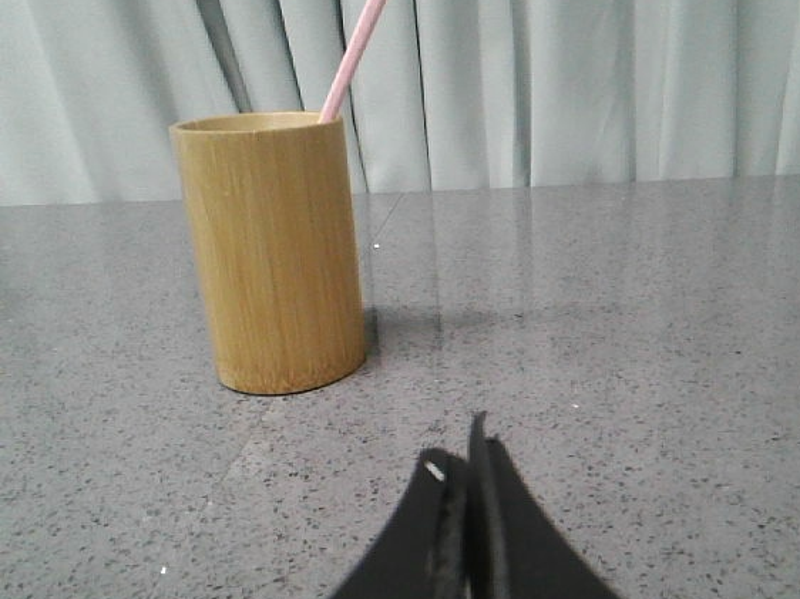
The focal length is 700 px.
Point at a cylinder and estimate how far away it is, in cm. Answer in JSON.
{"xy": [274, 249], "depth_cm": 32.7}
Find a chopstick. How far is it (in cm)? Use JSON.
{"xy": [358, 51], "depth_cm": 32.9}
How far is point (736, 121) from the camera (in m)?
0.72
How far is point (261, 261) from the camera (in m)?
0.33
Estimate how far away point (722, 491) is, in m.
0.26
